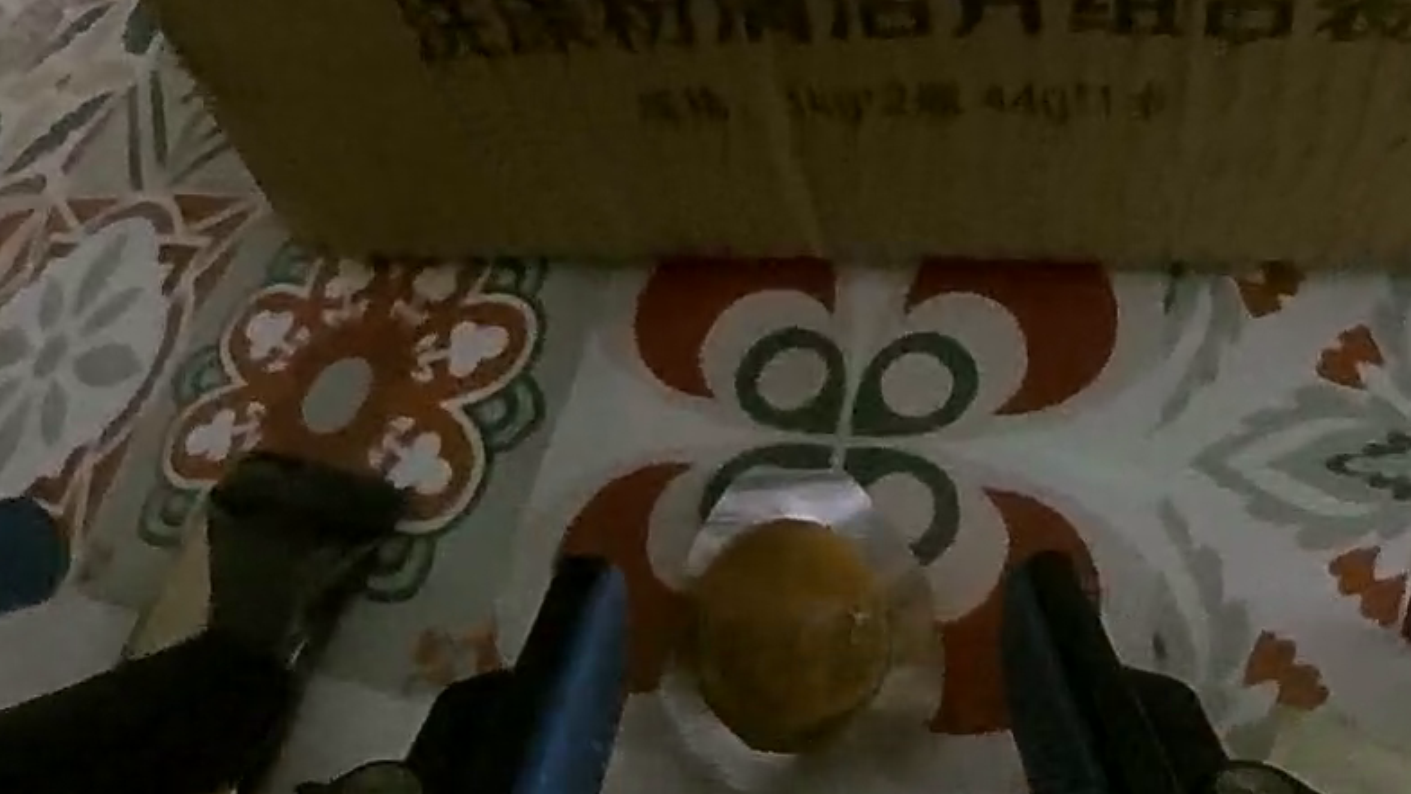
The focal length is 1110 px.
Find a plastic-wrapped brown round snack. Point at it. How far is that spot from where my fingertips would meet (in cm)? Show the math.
Where the fingertips would meet: at (823, 588), depth ≈ 12.9 cm
Plastic-wrapped brown round snack: at (792, 614), depth ≈ 12.6 cm
Ahead = object depth − fingertip depth = 12.6 − 12.9 = -0.3 cm
Right of the fingertips ≈ -0.4 cm
Down from the fingertips ≈ 0.2 cm
Straight-line distance = √(ahead² + right² + down²) = √((-0.3)² + (-0.4)² + 0.2²) = 0.5 cm
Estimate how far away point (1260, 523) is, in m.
0.138
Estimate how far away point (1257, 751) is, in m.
0.114
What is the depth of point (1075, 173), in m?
0.150
